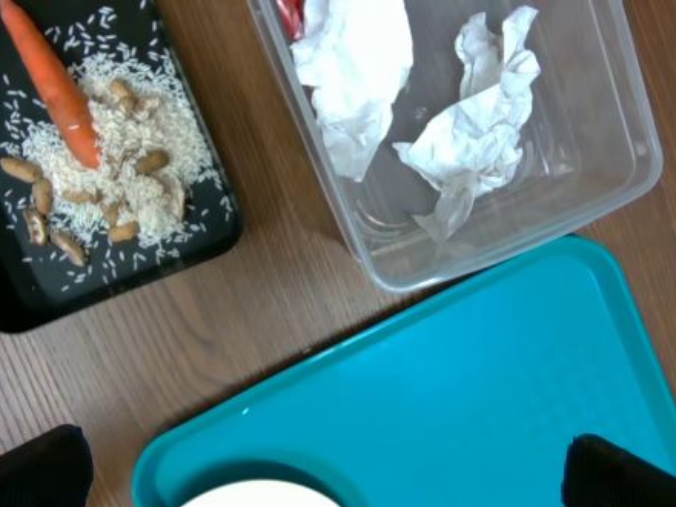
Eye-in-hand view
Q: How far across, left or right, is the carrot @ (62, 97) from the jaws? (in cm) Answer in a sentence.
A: The side-to-side move that centers the gripper on the carrot @ (62, 97) is 17.3 centimetres to the left.
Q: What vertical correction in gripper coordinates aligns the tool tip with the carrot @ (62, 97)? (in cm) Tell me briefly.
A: The gripper should go 3.6 centimetres up.
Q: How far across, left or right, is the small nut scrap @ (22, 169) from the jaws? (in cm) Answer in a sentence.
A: The side-to-side move that centers the gripper on the small nut scrap @ (22, 169) is 21.3 centimetres to the left.
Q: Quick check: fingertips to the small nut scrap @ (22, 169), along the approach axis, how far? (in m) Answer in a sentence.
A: Measured along the approach axis, the fingertips are short of the small nut scrap @ (22, 169) by 0.268 metres.
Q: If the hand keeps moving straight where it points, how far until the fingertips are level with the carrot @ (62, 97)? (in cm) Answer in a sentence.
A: Along where the gripper points, the separation between its tips and the carrot @ (62, 97) is 26.8 centimetres.
